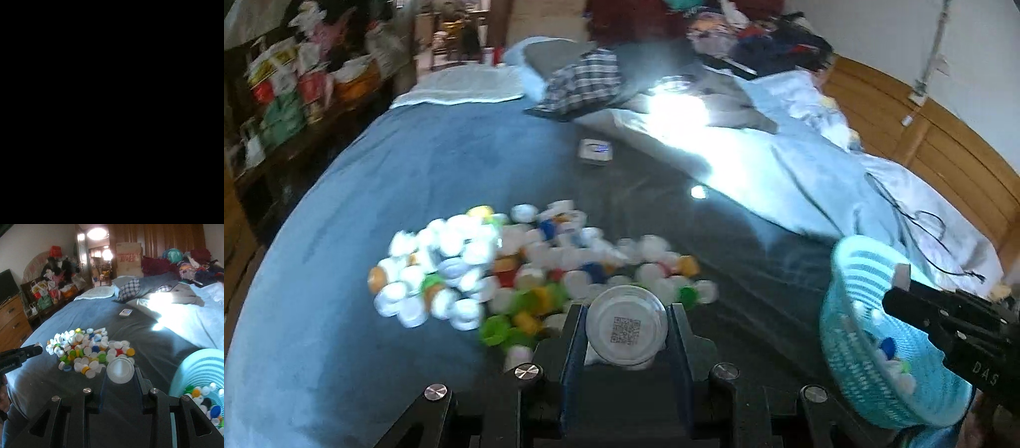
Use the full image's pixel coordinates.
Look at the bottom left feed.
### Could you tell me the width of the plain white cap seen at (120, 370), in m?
0.030 meters

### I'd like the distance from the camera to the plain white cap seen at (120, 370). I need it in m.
0.113 meters

